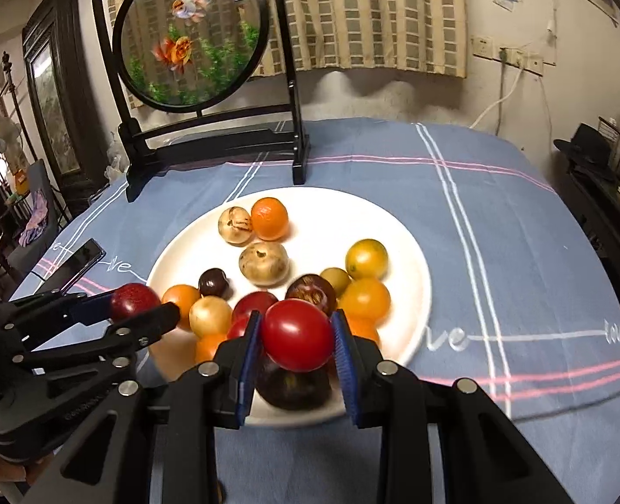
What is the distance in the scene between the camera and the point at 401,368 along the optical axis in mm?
78

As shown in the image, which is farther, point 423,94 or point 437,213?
point 423,94

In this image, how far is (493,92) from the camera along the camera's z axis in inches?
28.17

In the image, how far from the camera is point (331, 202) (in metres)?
0.300

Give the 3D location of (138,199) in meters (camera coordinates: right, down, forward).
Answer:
(-0.320, -0.099, 0.425)

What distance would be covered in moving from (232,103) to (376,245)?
1060 mm

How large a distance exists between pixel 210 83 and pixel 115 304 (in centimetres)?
38.5

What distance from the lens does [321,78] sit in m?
0.866

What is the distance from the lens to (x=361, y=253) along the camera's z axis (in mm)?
222

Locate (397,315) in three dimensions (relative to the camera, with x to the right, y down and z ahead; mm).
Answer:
(70, 50, 204)

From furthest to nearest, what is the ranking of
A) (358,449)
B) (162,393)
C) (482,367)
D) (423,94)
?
(423,94) → (482,367) → (358,449) → (162,393)

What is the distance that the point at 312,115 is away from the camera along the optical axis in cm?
98.2

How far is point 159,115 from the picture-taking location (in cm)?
106.2

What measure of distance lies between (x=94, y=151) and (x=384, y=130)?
151.0 centimetres

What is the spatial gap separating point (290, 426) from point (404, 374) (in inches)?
4.95

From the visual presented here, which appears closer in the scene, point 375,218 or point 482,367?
point 482,367

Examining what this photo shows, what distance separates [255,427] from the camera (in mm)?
160

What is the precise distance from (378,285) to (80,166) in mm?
1686

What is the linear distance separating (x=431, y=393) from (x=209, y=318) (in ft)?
0.543

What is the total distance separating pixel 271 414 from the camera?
144 mm

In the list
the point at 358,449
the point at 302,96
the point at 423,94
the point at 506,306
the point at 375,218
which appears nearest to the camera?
the point at 358,449

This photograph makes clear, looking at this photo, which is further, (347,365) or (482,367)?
(482,367)

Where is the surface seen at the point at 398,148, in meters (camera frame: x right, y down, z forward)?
(0.151, -0.175, 0.415)
